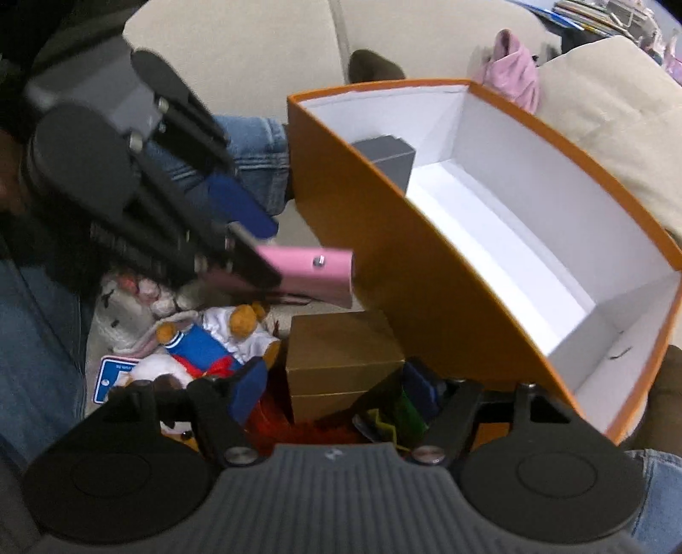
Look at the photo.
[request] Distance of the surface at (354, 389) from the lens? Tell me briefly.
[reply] Close to 12.5 centimetres.
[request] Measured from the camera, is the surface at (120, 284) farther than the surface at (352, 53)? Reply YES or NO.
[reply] NO
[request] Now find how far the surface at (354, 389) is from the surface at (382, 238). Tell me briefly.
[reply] 8.2 centimetres
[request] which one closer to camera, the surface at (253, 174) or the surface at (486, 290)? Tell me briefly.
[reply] The surface at (486, 290), by the look of it.
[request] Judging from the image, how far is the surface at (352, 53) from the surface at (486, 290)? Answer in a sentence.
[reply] It comes to 39.8 centimetres.
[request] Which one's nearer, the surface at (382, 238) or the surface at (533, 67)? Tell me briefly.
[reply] Looks like the surface at (382, 238).
